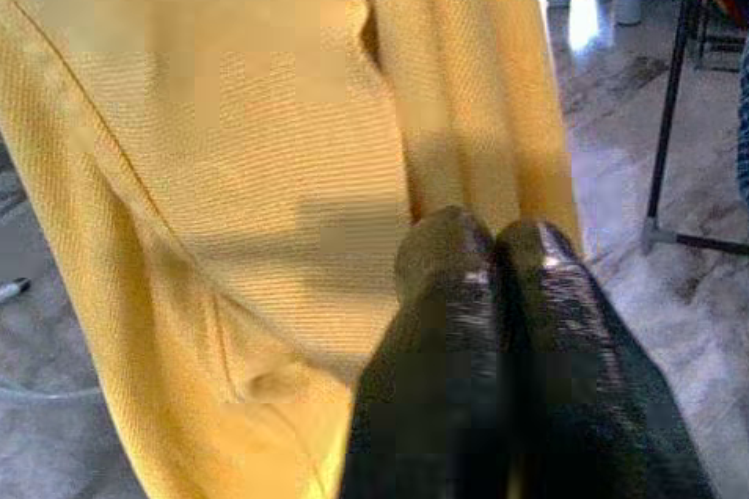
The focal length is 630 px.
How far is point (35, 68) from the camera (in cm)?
10.9
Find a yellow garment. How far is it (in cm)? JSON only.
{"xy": [248, 61], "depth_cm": 10.2}
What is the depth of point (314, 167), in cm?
10.6
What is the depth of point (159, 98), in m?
0.106
